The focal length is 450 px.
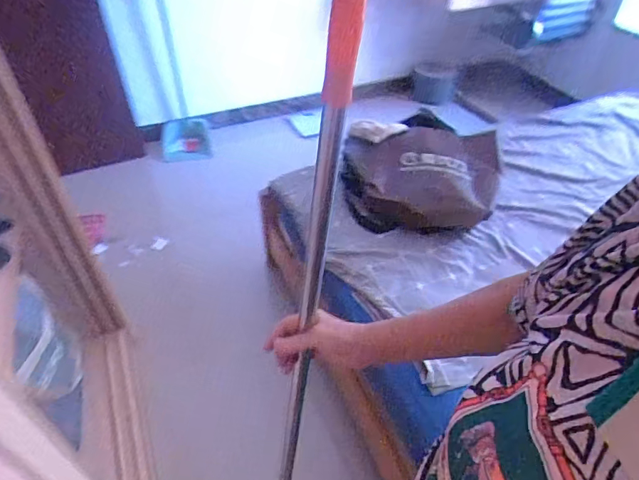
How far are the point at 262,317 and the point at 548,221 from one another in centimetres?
138.0

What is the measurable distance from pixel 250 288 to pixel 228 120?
100.6 cm

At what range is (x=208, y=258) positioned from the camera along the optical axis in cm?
207.3

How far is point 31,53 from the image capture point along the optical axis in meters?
2.078

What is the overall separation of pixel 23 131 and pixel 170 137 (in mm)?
1575

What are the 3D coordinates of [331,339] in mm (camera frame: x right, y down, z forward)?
(14, 118, 533)

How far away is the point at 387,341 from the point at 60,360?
3.043ft

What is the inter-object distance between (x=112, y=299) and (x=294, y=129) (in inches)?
62.29

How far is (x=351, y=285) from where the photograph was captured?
115.0cm

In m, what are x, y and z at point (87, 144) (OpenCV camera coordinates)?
(-1.261, -0.516, 2.430)

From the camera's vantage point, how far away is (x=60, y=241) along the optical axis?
122.1cm

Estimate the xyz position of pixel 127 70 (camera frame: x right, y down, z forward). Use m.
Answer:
(-0.945, -0.830, 2.199)

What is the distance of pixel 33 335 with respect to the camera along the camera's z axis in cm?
101.8

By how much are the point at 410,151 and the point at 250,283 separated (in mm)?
1138

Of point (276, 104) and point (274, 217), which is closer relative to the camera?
point (274, 217)

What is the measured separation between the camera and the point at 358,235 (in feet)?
4.182

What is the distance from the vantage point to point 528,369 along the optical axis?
0.278 metres

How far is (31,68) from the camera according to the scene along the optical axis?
2.130 metres

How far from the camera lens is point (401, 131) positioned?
140.3 cm

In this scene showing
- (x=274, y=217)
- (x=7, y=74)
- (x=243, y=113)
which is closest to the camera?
(x=7, y=74)

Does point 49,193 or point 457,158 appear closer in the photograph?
point 49,193

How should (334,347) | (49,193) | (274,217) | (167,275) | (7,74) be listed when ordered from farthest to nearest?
1. (167,275)
2. (274,217)
3. (49,193)
4. (7,74)
5. (334,347)
